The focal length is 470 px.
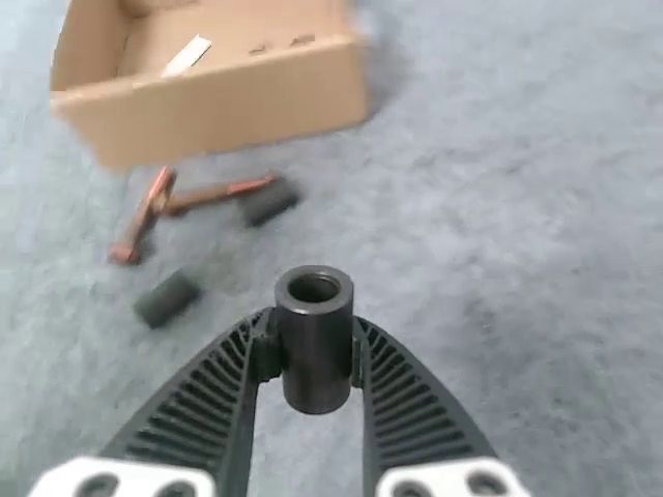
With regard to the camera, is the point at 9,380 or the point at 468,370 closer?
the point at 468,370

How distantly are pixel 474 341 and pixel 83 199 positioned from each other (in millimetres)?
272

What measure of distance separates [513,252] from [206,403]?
0.211 metres

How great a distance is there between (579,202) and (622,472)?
5.60 inches

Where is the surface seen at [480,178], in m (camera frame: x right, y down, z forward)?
(0.086, -0.043, 0.288)

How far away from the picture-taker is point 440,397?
0.311 ft

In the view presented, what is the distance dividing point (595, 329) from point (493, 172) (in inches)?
4.26

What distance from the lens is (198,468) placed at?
7.8cm

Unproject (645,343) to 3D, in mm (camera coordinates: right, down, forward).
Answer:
(149, 46, 230)

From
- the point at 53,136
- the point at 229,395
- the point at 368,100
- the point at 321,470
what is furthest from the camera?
the point at 53,136

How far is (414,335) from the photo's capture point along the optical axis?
9.70 inches

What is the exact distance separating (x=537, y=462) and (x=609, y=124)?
0.210m

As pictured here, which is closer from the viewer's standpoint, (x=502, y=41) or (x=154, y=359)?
(x=154, y=359)

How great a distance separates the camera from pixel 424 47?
0.353 meters

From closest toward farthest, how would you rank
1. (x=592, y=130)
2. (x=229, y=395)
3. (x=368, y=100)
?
(x=229, y=395) < (x=592, y=130) < (x=368, y=100)

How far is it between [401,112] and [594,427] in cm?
22.0

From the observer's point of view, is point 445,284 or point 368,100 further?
point 368,100

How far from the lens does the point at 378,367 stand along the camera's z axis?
11.0cm

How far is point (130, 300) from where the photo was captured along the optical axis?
27.9 centimetres

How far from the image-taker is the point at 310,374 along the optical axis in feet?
0.385

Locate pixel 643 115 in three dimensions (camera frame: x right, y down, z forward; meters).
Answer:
(0.191, -0.084, 0.296)

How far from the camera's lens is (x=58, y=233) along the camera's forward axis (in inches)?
12.24

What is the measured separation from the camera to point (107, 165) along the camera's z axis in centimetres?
32.4
